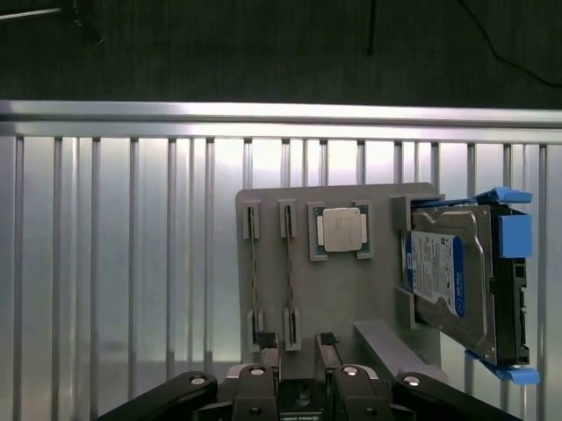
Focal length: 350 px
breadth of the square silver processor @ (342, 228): 38 mm
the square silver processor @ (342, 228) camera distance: 344 mm
